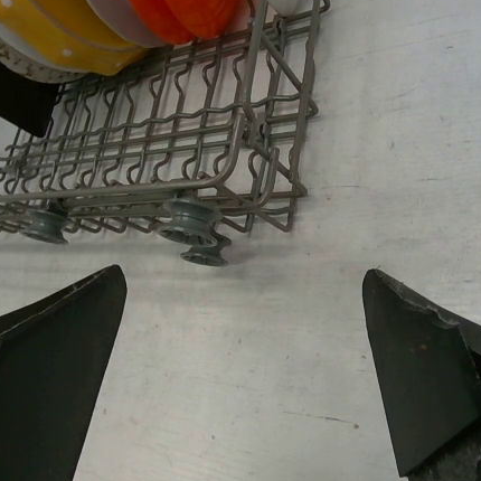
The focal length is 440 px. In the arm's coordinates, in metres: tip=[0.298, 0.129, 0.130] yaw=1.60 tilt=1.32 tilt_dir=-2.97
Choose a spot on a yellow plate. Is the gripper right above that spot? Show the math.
Yellow plate: pixel (6, 3)
Where the gripper would land: (355, 331)
Error right in the image ≈ -0.171 m
Error up in the image ≈ 0.204 m
Image right, in the arm's axes = (cos(yaw), sin(yaw)) = (cos(1.60), sin(1.60)) = (-0.029, 1.000)
Image up, in the arm's axes = (-sin(yaw), cos(yaw)) = (-1.000, -0.029)
Move = error right × image right + error up × image up = -0.171 × (-0.029, 1.000) + 0.204 × (-1.000, -0.029) = (-0.199, -0.177) m
New position = tip + move = (0.298, 0.129) + (-0.199, -0.177) = (0.099, -0.048) m
Distance to move = √((-0.199)² + (-0.177)²) = 0.266 m
Lined up (within 0.02 m)? 0.266 ≥ 0.02, so no
